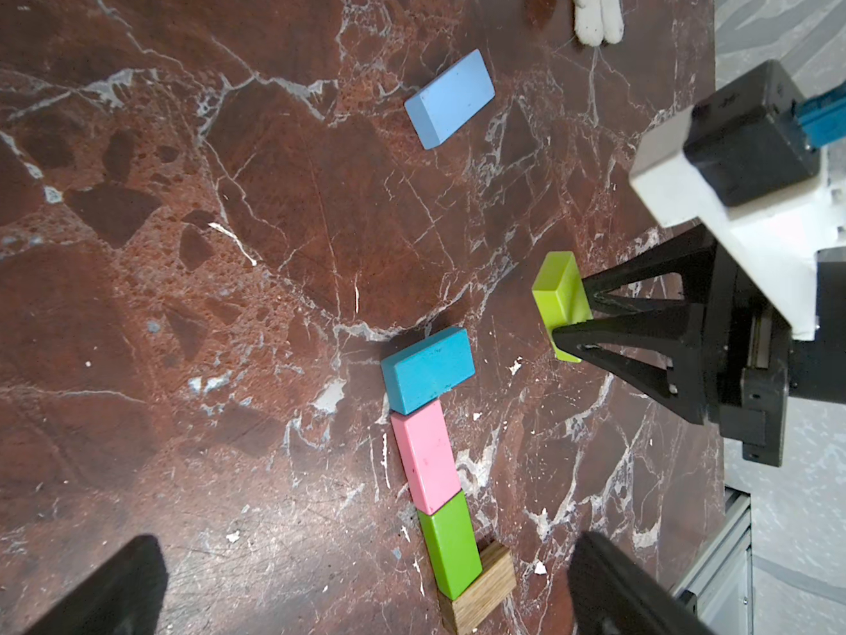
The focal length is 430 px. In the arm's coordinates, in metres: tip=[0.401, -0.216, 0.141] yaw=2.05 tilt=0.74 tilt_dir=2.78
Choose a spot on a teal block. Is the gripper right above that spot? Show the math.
Teal block: at (426, 368)
Going straight down, the gripper lands at: (212, 427)
Error right in the picture ≈ 0.118 m
Error up in the picture ≈ 0.020 m
Picture right, in the arm's axes = (cos(yaw), sin(yaw)) = (cos(2.05), sin(2.05)) = (-0.461, 0.887)
Picture up, in the arm's axes = (-sin(yaw), cos(yaw)) = (-0.887, -0.461)
Move = error right × picture right + error up × picture up = 0.118 × (-0.461, 0.887) + 0.020 × (-0.887, -0.461) = (-0.072, 0.095) m
Target = tip + move = (0.401, -0.216) + (-0.072, 0.095) = (0.329, -0.121) m
Length of the move = √((-0.072)² + 0.095²) = 0.119 m
Lined up (within 0.02 m)? 0.119 ≥ 0.02, so no
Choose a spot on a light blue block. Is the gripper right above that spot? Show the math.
Light blue block: at (451, 98)
Going straight down, the gripper lands at: (212, 427)
Error right in the picture ≈ 0.133 m
Error up in the picture ≈ 0.169 m
Picture right, in the arm's axes = (cos(yaw), sin(yaw)) = (cos(2.05), sin(2.05)) = (-0.461, 0.887)
Picture up, in the arm's axes = (-sin(yaw), cos(yaw)) = (-0.887, -0.461)
Move = error right × picture right + error up × picture up = 0.133 × (-0.461, 0.887) + 0.169 × (-0.887, -0.461) = (-0.211, 0.040) m
Target = tip + move = (0.401, -0.216) + (-0.211, 0.040) = (0.190, -0.176) m
Length of the move = √((-0.211)² + 0.040²) = 0.215 m
Lined up (within 0.02 m)? 0.215 ≥ 0.02, so no
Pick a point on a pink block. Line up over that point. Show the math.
Pink block: at (426, 462)
Going straight down, the gripper lands at: (212, 427)
Error right in the picture ≈ 0.120 m
Error up in the picture ≈ -0.033 m
Picture right, in the arm's axes = (cos(yaw), sin(yaw)) = (cos(2.05), sin(2.05)) = (-0.461, 0.887)
Picture up, in the arm's axes = (-sin(yaw), cos(yaw)) = (-0.887, -0.461)
Move = error right × picture right + error up × picture up = 0.120 × (-0.461, 0.887) + (-0.033) × (-0.887, -0.461) = (-0.026, 0.122) m
Target = tip + move = (0.401, -0.216) + (-0.026, 0.122) = (0.375, -0.094) m
Length of the move = √((-0.026)² + 0.122²) = 0.125 m
Lined up before moving (within 0.02 m)? 0.125 ≥ 0.02, so no
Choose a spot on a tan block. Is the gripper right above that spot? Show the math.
Tan block: at (479, 592)
Going straight down, the gripper lands at: (212, 427)
Error right in the picture ≈ 0.170 m
Error up in the picture ≈ -0.126 m
Picture right, in the arm's axes = (cos(yaw), sin(yaw)) = (cos(2.05), sin(2.05)) = (-0.461, 0.887)
Picture up, in the arm's axes = (-sin(yaw), cos(yaw)) = (-0.887, -0.461)
Move = error right × picture right + error up × picture up = 0.170 × (-0.461, 0.887) + (-0.126) × (-0.887, -0.461) = (0.033, 0.209) m
Target = tip + move = (0.401, -0.216) + (0.033, 0.209) = (0.434, -0.007) m
Length of the move = √(0.033² + 0.209²) = 0.212 m
Lined up (within 0.02 m)? 0.212 ≥ 0.02, so no
